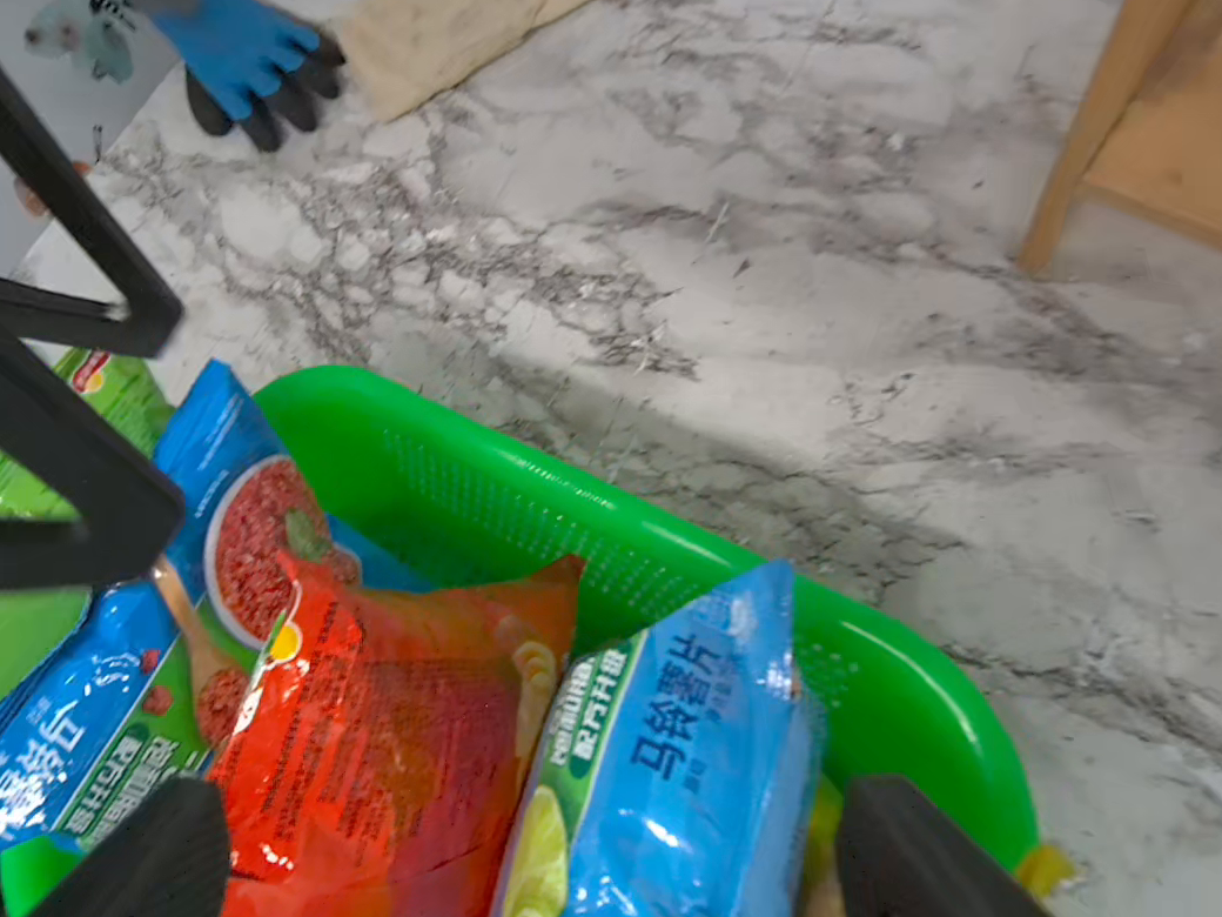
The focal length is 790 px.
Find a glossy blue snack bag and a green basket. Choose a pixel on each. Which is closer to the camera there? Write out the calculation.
Glossy blue snack bag: pixel (642, 916), depth ~ 18.5 cm
Green basket: pixel (477, 509), depth ~ 39.9 cm
Compare the depths: 18.5 < 39.9
Closer: glossy blue snack bag
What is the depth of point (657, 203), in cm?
50.2
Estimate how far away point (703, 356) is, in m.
0.452
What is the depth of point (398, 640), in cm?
22.6
